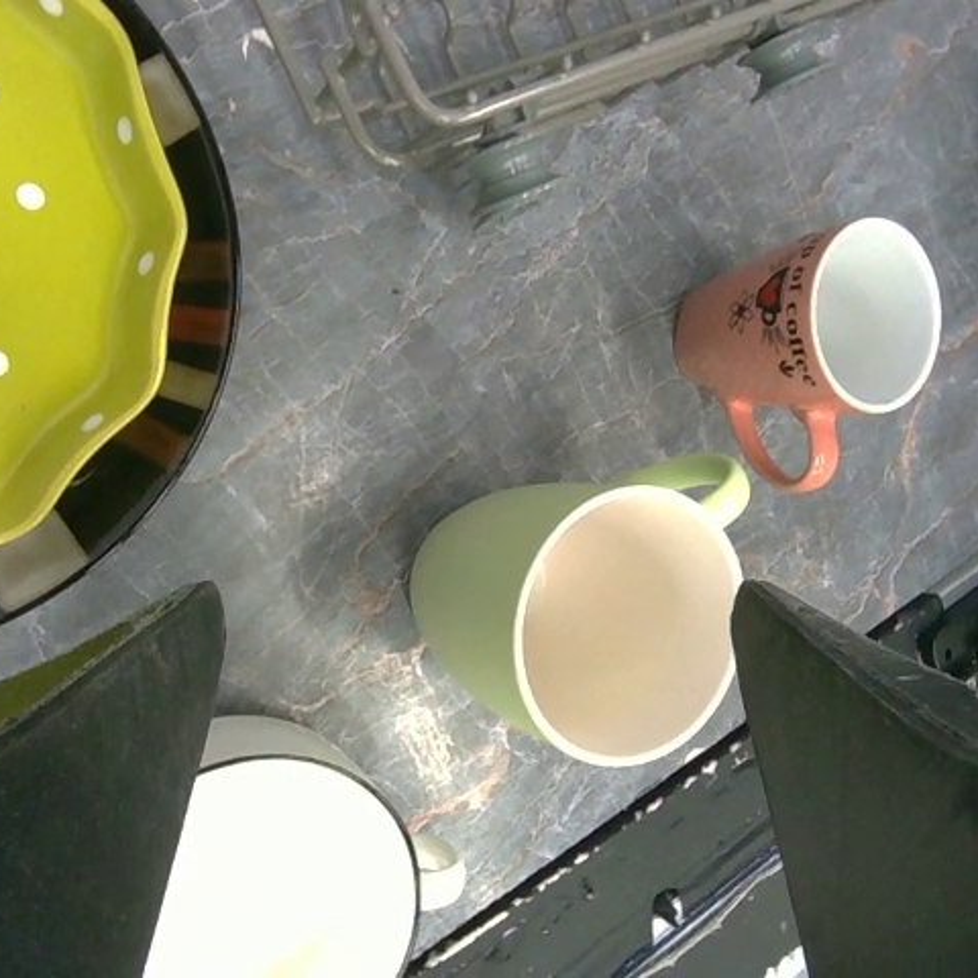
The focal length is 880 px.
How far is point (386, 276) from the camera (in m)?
0.32
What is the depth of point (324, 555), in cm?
31.4
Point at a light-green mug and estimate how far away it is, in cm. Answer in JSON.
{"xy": [573, 581], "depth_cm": 33.1}
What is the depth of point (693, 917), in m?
0.40
